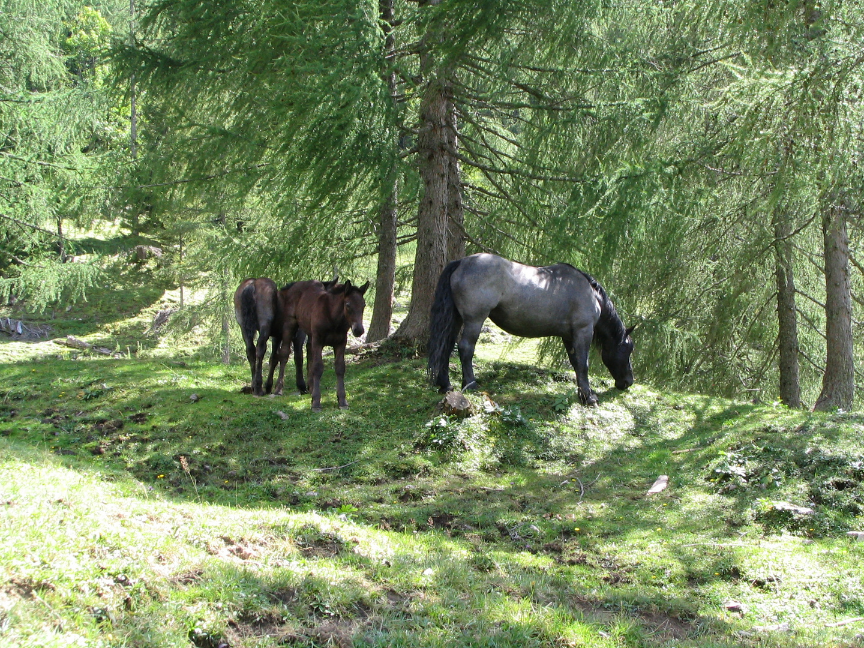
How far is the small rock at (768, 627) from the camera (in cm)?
410.2
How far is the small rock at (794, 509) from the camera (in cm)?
592.2
